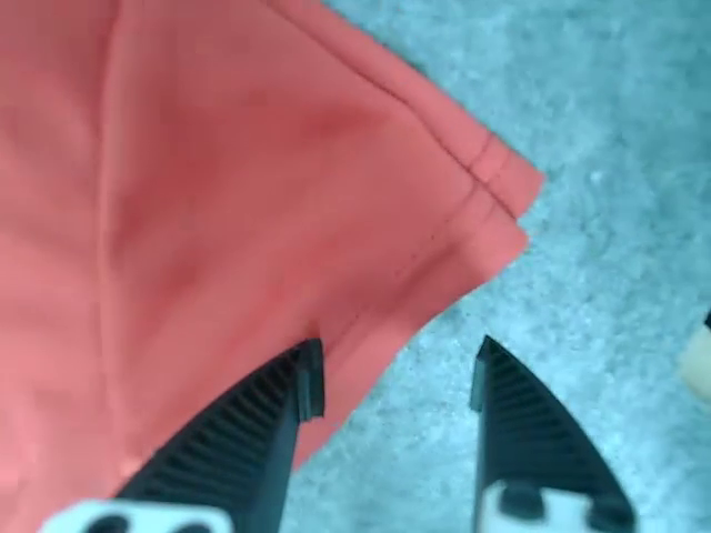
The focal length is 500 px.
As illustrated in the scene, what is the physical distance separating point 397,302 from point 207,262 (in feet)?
0.160

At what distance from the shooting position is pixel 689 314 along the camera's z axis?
136 millimetres

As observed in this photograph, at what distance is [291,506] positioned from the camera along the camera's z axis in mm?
167

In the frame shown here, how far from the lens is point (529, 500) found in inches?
2.97

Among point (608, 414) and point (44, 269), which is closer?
point (44, 269)

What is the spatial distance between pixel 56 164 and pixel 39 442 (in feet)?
0.294

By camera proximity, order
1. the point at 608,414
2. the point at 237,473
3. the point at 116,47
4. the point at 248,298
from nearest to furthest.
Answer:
the point at 237,473 < the point at 116,47 < the point at 248,298 < the point at 608,414

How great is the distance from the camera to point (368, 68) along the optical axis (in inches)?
4.21

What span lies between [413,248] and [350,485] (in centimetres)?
8.8

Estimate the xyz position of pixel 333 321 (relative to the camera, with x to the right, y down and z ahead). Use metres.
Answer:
(-0.005, 0.014, 0.129)

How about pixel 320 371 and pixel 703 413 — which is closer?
pixel 320 371

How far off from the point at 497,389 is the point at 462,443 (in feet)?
0.184

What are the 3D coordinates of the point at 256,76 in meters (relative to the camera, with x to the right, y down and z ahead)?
(-0.021, -0.041, 0.108)

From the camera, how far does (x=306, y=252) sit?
0.406ft

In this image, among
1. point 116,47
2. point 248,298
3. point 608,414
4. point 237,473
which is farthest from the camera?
point 608,414

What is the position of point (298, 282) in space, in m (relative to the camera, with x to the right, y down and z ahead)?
(-0.014, 0.004, 0.127)

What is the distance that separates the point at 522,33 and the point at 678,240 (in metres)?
0.066

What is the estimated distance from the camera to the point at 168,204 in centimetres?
12.0

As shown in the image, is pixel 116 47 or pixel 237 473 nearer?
pixel 237 473

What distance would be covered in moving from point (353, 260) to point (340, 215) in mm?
12

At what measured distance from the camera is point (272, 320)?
0.428ft

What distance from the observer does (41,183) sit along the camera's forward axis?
0.402 ft

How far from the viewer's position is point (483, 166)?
4.48 inches
